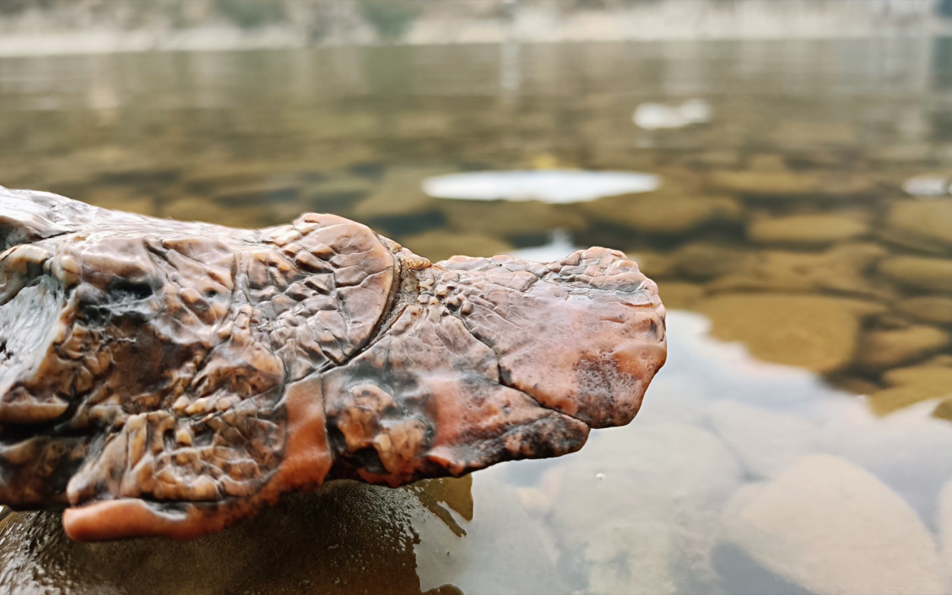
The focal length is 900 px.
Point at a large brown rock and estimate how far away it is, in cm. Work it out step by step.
Pixel: (788, 328)
Edges: (695, 307), (855, 339)
Size in pixels = sqrt((855 - 695)^2 + (339 - 307)^2) = 163 px
Actual size: about 16.0 cm
Distance = focal length * actual size / size in pixels = 900 * 16.0 / 163 = 88.3 cm
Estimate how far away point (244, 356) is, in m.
0.555
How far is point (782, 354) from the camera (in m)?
0.834
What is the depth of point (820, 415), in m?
0.752
